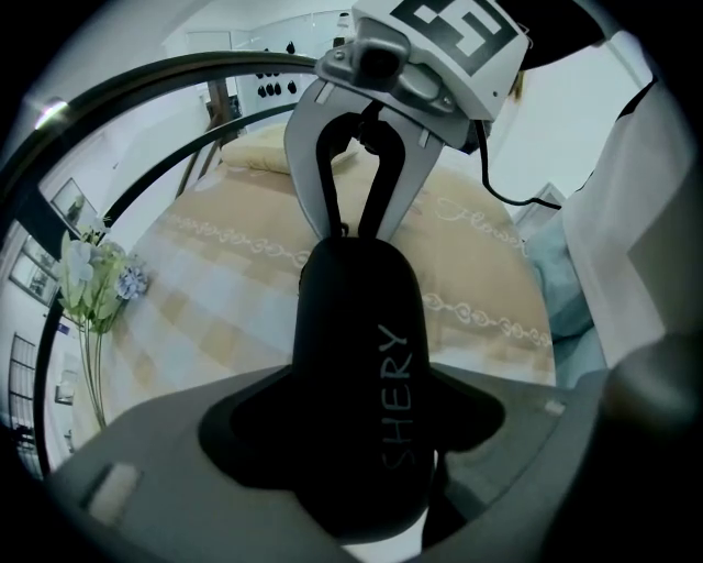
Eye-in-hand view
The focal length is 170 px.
Query: Is it the case that pixel <436, 148> is closer to the camera than pixel <477, 190>? Reply YES or NO.
Result: YES.
Query: From the camera, how far is pixel <257, 243>?
Result: 5.8 inches.
Query: Estimate the distance between the camera and pixel <428, 319>.
Result: 4.8 inches.
Query: Say the depth of pixel <490, 225>.
Result: 7.6 inches.
Query: If you stretched a string from pixel <314, 225> straight to pixel <257, 243>, how long would it be?
Result: 3.3 inches.
Query: Depth to pixel <314, 225>, please.
Result: 4.0 inches.
Query: How far from pixel <428, 319> is pixel <242, 269>?
Result: 6.4 inches.
Query: Compute the norm of the vector from pixel <477, 190> to pixel <436, 148>.
Result: 10.3 inches.
